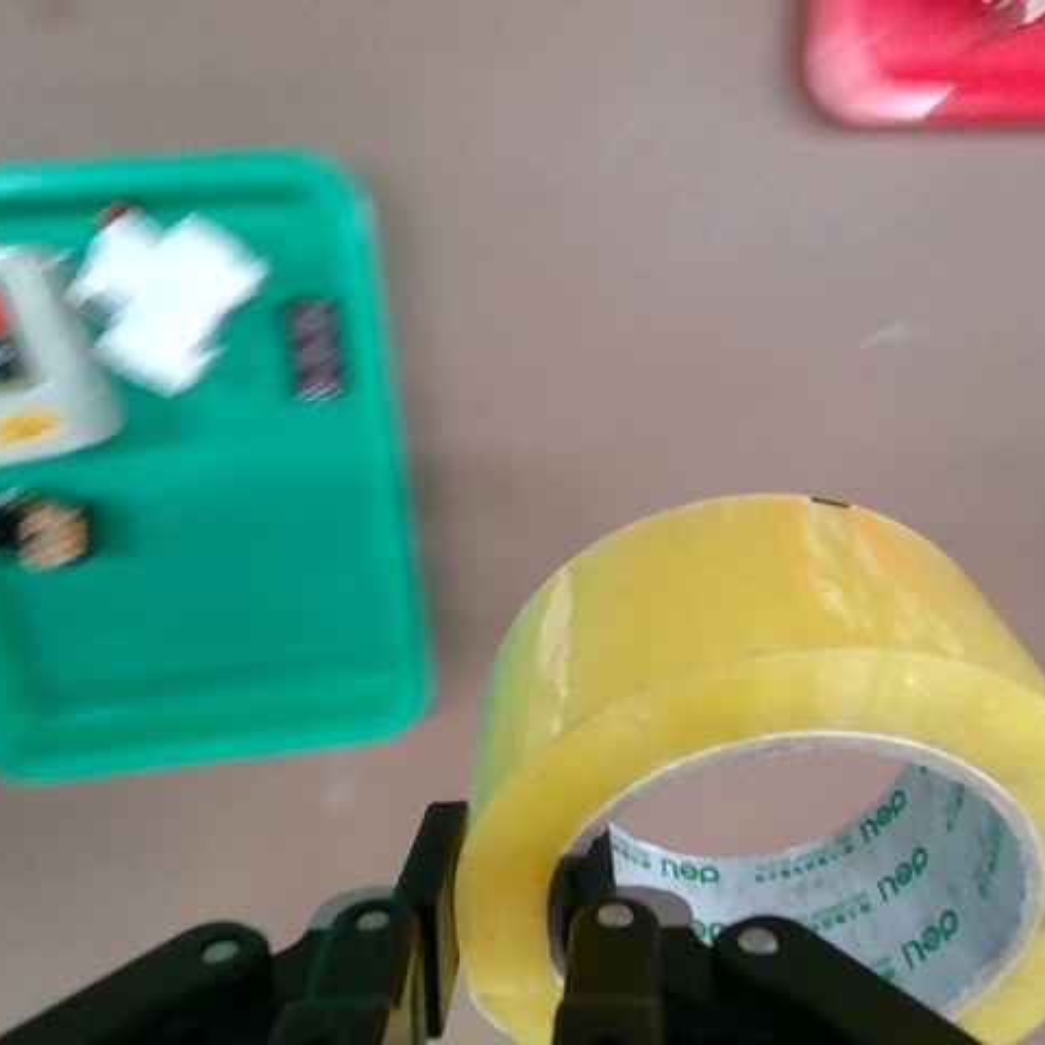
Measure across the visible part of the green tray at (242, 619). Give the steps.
Physical span ≈ 33.2 cm
Edge pixels: (101, 163), (173, 764)
Apparent span = √((173 - 101)² + (764 - 163)²) = 605 px
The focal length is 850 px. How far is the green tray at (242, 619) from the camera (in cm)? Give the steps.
Distance = focal length · physical span / apparent span = 850 · 33.2 / 605 = 46.6 cm
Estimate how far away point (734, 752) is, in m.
0.117
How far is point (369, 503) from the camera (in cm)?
49.4
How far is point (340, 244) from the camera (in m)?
0.426
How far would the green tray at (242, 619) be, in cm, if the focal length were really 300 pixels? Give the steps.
Distance = focal length · physical span / apparent span = 300 · 33.2 / 605 = 16.5 cm
